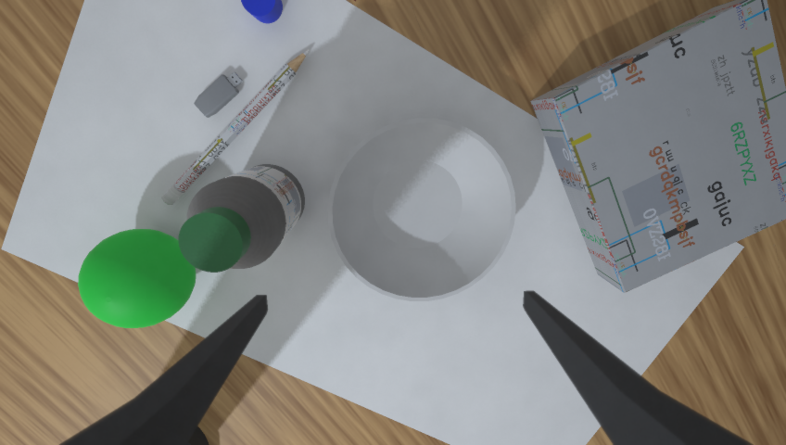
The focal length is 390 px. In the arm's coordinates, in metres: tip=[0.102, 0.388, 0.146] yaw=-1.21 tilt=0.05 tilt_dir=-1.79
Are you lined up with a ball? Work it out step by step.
Ball: at (135, 278)
Where the gripper would land: (385, 210)
Gap right in the image: about -0.154 m
Gap up in the image: about -0.026 m
Image right, in the arm's axes = (cos(yaw), sin(yaw)) = (cos(-1.21), sin(-1.21)) = (0.353, -0.936)
Image up, in the arm's axes = (-sin(yaw), cos(yaw)) = (0.936, 0.353)
Move = gap right * image right + gap up * image up = -0.154 * (0.353, -0.936) + (-0.026) * (0.936, 0.353) = (-0.079, 0.135) m
New position = tip + move = (0.102, 0.388) + (-0.079, 0.135) = (0.023, 0.523) m
Length of the move = sqrt((-0.079)^2 + 0.135^2) = 0.156 m
Lined up (within 0.02 m)? 0.156 >= 0.02, so no
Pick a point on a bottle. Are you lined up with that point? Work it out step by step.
Bottle: at (241, 219)
Where the gripper would land: (385, 210)
Gap right in the image: about -0.074 m
Gap up in the image: about 0.018 m, ignoring height (the point only appears below the landing spot because of the viewpoint)
Image right, in the arm's axes = (cos(yaw), sin(yaw)) = (cos(-1.21), sin(-1.21)) = (0.353, -0.936)
Image up, in the arm's axes = (-sin(yaw), cos(yaw)) = (0.936, 0.353)
Move = gap right * image right + gap up * image up = -0.074 * (0.353, -0.936) + 0.018 * (0.936, 0.353) = (-0.009, 0.076) m
New position = tip + move = (0.102, 0.388) + (-0.009, 0.076) = (0.093, 0.464) m
Length of the move = sqrt((-0.009)^2 + 0.076^2) = 0.077 m
Lined up (within 0.02 m)? 0.077 >= 0.02, so no
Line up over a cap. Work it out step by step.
Cap: at (264, 9)
Where the gripper would land: (385, 210)
Gap right in the image: about -0.073 m
Gap up in the image: about 0.131 m
Image right, in the arm's axes = (cos(yaw), sin(yaw)) = (cos(-1.21), sin(-1.21)) = (0.353, -0.936)
Image up, in the arm's axes = (-sin(yaw), cos(yaw)) = (0.936, 0.353)
Move = gap right * image right + gap up * image up = -0.073 * (0.353, -0.936) + 0.131 * (0.936, 0.353) = (0.097, 0.115) m
New position = tip + move = (0.102, 0.388) + (0.097, 0.115) = (0.199, 0.503) m
Length of the move = sqrt(0.097^2 + 0.115^2) = 0.150 m
Lined up before the move (within 0.02 m)? 0.150 >= 0.02, so no
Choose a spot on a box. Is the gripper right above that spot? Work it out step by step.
Box: at (674, 144)
Where the gripper would land: (385, 210)
Gap right in the image: about 0.188 m
Gap up in the image: about 0.048 m
Image right, in the arm's axes = (cos(yaw), sin(yaw)) = (cos(-1.21), sin(-1.21)) = (0.353, -0.936)
Image up, in the arm's axes = (-sin(yaw), cos(yaw)) = (0.936, 0.353)
Move = gap right * image right + gap up * image up = 0.188 * (0.353, -0.936) + 0.048 * (0.936, 0.353) = (0.111, -0.159) m
New position = tip + move = (0.102, 0.388) + (0.111, -0.159) = (0.213, 0.229) m
Length of the move = sqrt(0.111^2 + (-0.159)^2) = 0.194 m
Lined up (within 0.02 m)? 0.194 >= 0.02, so no
